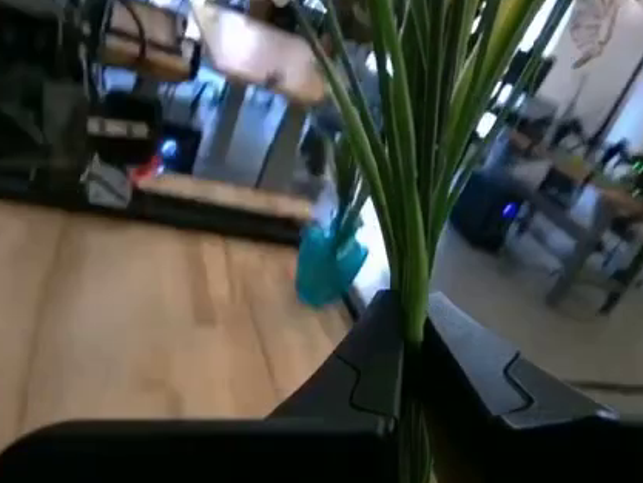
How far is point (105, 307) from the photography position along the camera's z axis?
53.8cm

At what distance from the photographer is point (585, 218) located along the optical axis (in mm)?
3251

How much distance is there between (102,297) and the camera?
0.551m

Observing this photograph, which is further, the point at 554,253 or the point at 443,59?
the point at 554,253

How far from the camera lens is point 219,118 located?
2.932m

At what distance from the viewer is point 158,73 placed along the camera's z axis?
1645 millimetres

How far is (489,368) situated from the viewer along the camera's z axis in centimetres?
6.9

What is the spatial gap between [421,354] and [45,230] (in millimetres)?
629

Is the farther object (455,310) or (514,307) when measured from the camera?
(514,307)

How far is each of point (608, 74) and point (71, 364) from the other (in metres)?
4.344

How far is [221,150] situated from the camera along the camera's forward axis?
2.994 metres

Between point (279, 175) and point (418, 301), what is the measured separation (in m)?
1.853

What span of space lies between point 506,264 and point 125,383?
3.461 metres

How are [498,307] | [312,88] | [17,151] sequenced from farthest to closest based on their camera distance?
[498,307] > [312,88] > [17,151]

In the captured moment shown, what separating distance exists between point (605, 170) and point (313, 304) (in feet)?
11.279

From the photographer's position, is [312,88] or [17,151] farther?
[312,88]

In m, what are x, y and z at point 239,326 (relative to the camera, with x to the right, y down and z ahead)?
(-0.091, 0.096, 0.583)

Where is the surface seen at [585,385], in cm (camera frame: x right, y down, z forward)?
(133.2, 72.7, 242.7)

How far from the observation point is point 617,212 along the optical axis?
2934mm

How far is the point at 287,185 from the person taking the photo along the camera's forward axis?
1.953 m

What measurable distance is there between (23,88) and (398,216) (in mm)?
358

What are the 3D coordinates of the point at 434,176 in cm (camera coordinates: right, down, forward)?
(2.3, -1.3, 10.1)

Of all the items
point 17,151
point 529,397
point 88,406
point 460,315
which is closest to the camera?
point 529,397
